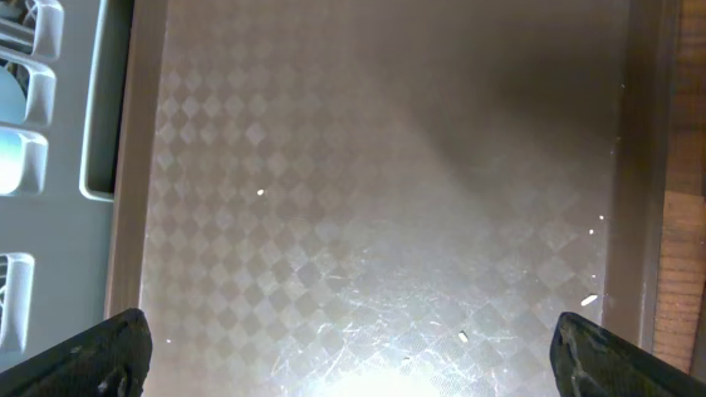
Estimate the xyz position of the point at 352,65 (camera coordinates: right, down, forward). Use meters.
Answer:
(-0.001, -0.074, 0.226)

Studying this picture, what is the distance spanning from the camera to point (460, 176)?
0.668 feet

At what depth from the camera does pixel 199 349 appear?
0.254 m

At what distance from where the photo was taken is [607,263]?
7.08 inches

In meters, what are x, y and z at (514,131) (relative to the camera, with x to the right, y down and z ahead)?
(0.077, -0.032, 0.196)

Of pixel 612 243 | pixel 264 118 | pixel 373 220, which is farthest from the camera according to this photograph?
pixel 264 118

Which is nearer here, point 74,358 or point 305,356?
point 74,358

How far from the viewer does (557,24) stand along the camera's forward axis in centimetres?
19.1

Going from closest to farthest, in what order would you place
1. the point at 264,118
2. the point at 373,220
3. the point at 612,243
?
the point at 612,243, the point at 373,220, the point at 264,118

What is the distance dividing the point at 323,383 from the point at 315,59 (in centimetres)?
18.3

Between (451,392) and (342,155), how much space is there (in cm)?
13.4

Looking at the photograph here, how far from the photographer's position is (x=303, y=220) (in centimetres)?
23.2

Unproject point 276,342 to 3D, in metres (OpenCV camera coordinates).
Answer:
(-0.044, 0.083, 0.235)

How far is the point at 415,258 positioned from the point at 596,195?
87 millimetres

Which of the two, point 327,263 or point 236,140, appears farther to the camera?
point 236,140

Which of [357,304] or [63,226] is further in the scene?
[63,226]

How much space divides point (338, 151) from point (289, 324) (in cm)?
10.3

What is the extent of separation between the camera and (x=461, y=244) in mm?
202

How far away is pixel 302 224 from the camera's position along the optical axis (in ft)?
0.763

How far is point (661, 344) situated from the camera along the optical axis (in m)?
0.172

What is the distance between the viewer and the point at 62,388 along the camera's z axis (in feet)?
0.221

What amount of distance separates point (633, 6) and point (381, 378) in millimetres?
212

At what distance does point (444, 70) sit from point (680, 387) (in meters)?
0.174
